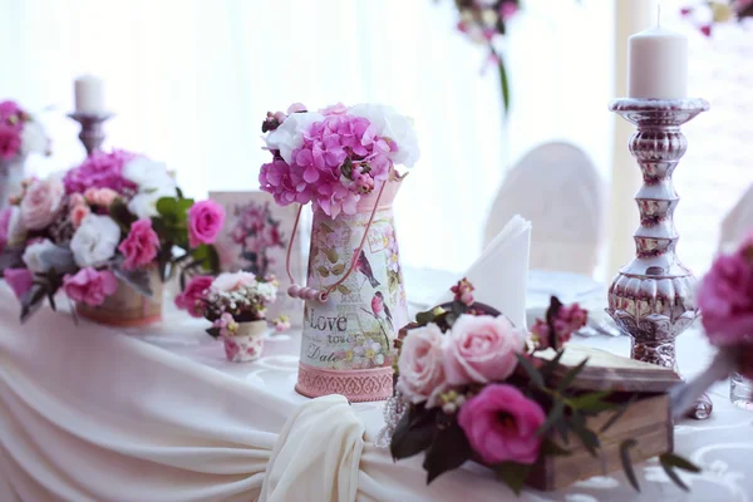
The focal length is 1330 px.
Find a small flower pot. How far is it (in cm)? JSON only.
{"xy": [127, 306], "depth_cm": 180.9}
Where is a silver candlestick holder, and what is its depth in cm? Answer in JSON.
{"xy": [656, 237], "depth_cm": 132.6}
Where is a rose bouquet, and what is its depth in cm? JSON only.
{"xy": [496, 393], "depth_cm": 108.0}
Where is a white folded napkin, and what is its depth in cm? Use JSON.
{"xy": [502, 271], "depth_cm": 134.2}
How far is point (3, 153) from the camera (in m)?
2.233
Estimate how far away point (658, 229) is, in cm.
133.2
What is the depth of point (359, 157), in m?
1.383
